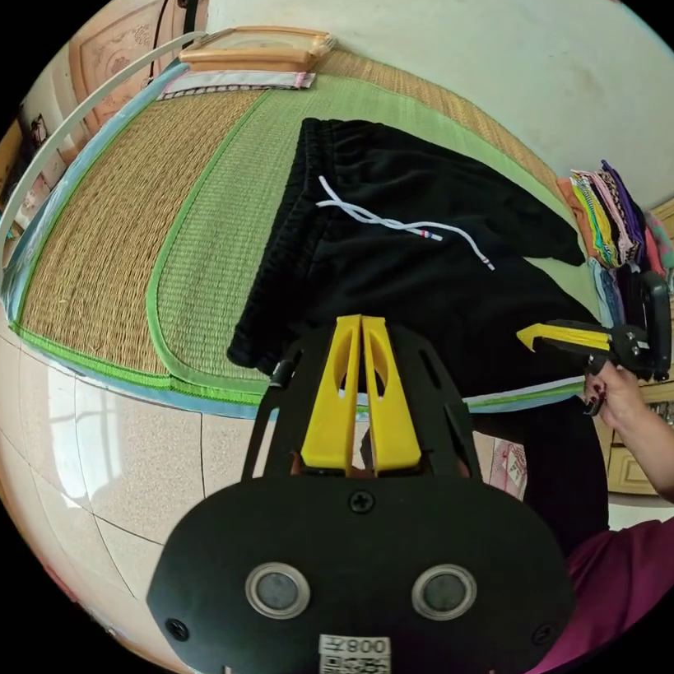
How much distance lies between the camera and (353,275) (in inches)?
11.60

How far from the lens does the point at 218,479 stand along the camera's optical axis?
0.789 metres

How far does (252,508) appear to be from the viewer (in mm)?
48

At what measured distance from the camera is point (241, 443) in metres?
0.834

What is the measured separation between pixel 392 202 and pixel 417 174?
0.108 meters

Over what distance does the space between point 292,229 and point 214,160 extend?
0.767 feet

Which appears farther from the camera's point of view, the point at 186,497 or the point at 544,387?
the point at 186,497

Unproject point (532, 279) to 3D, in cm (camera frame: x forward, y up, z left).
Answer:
(37.3, 12.1, -41.4)

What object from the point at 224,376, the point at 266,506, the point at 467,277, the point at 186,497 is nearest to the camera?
the point at 266,506

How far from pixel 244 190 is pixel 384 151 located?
281 mm

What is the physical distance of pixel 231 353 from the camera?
0.767 ft

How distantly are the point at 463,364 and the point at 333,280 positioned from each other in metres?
0.227

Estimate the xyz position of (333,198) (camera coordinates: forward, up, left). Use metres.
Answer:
(0.301, 0.200, 0.008)

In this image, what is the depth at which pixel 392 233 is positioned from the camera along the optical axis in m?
0.332

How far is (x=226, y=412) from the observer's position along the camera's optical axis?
283 millimetres

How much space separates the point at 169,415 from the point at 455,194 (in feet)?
3.882

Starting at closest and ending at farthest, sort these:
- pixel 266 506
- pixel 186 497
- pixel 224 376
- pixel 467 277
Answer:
pixel 266 506, pixel 224 376, pixel 467 277, pixel 186 497

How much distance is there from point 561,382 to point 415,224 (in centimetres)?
51.8

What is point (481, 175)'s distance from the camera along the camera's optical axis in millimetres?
425

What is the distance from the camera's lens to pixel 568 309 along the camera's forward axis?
16.10 inches

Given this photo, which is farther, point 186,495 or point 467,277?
point 186,495

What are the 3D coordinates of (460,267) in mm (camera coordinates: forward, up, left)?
(343, 118, -206)

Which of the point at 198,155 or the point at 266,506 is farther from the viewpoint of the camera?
the point at 198,155
